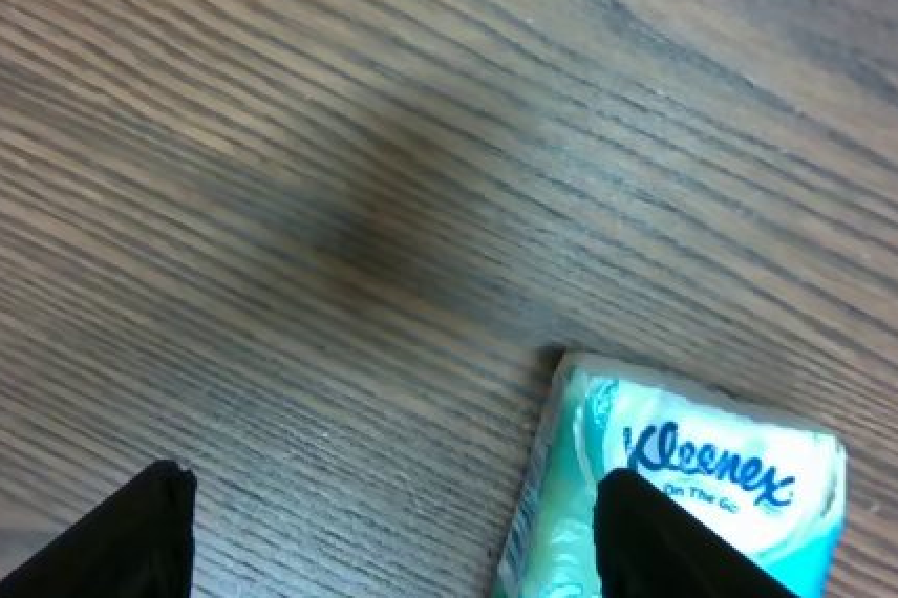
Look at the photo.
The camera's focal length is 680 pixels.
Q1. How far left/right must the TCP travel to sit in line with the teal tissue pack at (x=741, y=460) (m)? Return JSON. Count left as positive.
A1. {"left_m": -0.059}

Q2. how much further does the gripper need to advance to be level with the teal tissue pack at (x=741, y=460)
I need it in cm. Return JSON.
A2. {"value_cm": 2.3}

